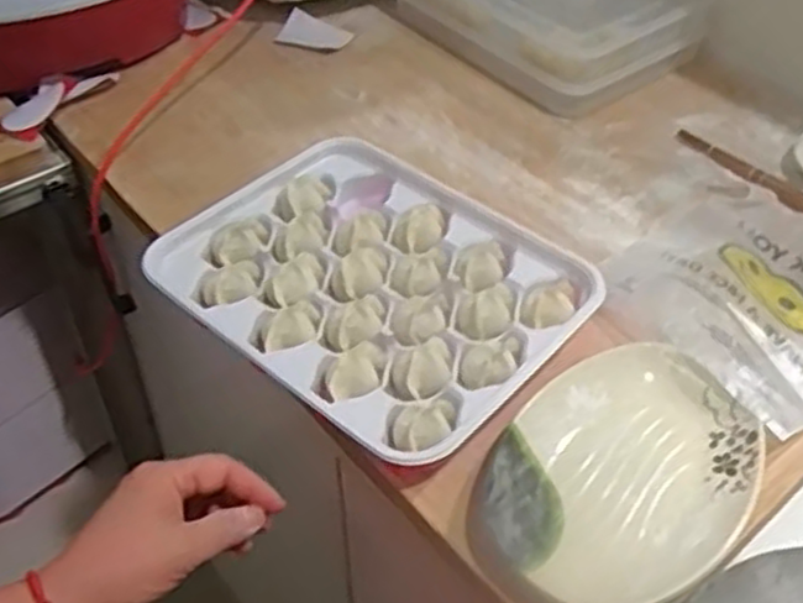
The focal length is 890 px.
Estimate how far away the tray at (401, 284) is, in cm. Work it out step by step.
Edges: (249, 184), (518, 392)
True size ≈ 25.1 cm
Size in pixels = √((518 - 249)² + (392 - 184)²) = 340 px
Distance = focal length × true size / size in pixels = 890 × 25.1 / 340 = 65.7 cm
